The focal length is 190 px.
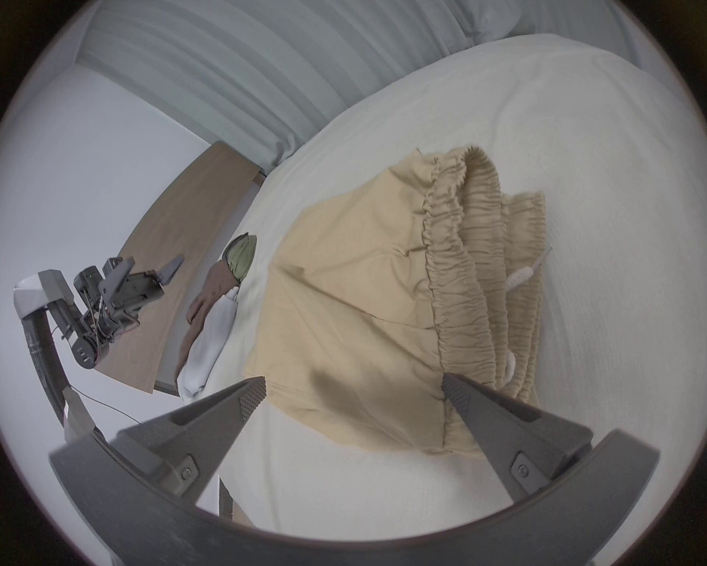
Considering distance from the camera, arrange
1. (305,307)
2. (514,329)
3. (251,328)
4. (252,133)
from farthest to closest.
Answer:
(252,133), (251,328), (305,307), (514,329)

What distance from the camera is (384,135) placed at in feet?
1.034

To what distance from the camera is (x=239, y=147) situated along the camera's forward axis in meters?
0.995

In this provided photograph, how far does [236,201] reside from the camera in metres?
1.034

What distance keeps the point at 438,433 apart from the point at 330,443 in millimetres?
90

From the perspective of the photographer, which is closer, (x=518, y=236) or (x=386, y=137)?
(x=518, y=236)

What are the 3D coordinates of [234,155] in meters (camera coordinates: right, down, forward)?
(-0.821, -0.893, 1.043)

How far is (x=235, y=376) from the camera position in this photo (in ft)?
0.865

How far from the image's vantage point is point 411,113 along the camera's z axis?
30.3 centimetres

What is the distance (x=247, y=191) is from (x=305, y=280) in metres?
1.297

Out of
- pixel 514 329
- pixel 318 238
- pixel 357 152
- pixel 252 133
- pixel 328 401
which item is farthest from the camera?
pixel 252 133

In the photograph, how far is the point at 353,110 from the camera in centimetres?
71.4

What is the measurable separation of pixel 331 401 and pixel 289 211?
433mm

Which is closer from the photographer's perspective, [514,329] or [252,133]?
[514,329]

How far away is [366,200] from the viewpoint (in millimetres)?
172

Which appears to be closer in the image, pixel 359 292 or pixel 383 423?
pixel 383 423

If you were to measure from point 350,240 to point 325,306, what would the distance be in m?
0.068

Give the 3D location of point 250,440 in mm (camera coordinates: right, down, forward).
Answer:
(-126, 194, 177)

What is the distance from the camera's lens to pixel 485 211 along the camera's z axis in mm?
100

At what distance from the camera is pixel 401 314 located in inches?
4.86

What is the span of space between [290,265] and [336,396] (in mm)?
150

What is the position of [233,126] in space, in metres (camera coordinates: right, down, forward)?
(-0.764, -1.002, 0.879)

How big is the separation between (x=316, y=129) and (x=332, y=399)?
135.3cm
